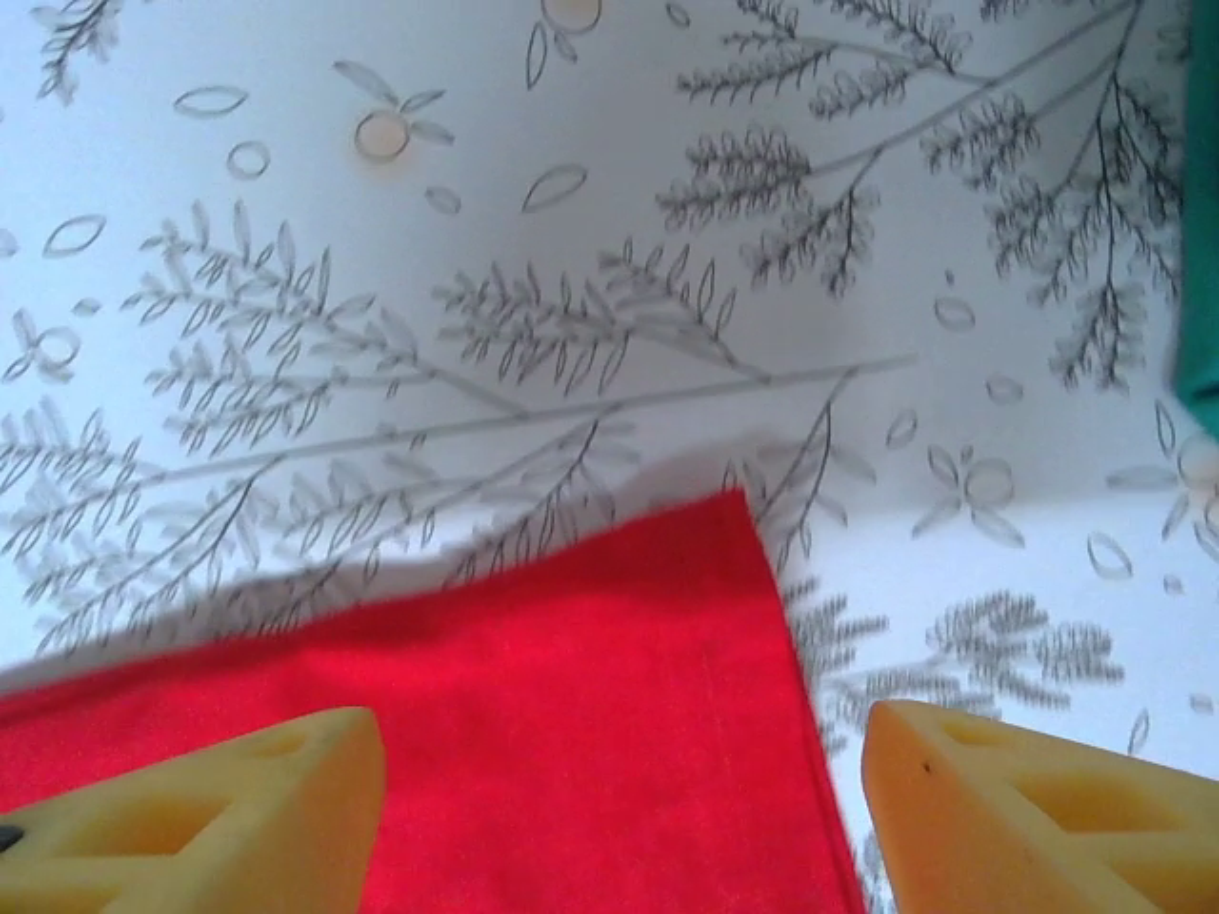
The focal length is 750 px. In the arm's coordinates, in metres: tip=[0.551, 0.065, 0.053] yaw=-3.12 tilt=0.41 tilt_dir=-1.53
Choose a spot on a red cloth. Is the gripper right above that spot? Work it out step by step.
Red cloth: pixel (602, 747)
Going straight down, the gripper lands at: (623, 661)
Gap right in the image ~ -0.004 m
Gap up in the image ~ -0.015 m
Image right, in the arm's axes = (cos(yaw), sin(yaw)) = (cos(-3.12), sin(-3.12)) = (-1.000, -0.022)
Image up, in the arm's axes = (-sin(yaw), cos(yaw)) = (0.022, -1.000)
Move = gap right * image right + gap up * image up = -0.004 * (-1.000, -0.022) + (-0.015) * (0.022, -1.000) = (0.004, 0.015) m
New position = tip + move = (0.551, 0.065) + (0.004, 0.015) = (0.555, 0.080) m
Length of the move = sqrt(0.004**2 + 0.015**2) = 0.016 m
Lined up (within 0.02 m)? 0.016 < 0.02, so yes
